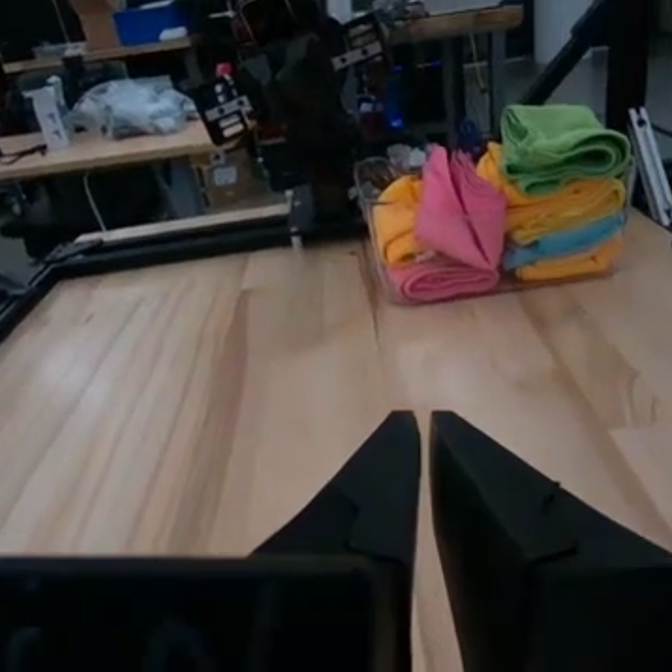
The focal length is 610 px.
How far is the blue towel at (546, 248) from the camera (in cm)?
56.0
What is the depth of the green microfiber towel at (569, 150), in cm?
56.1
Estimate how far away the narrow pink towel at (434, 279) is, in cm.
57.2
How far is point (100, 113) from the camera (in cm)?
226.1
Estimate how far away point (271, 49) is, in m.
0.537
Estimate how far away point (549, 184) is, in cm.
54.3
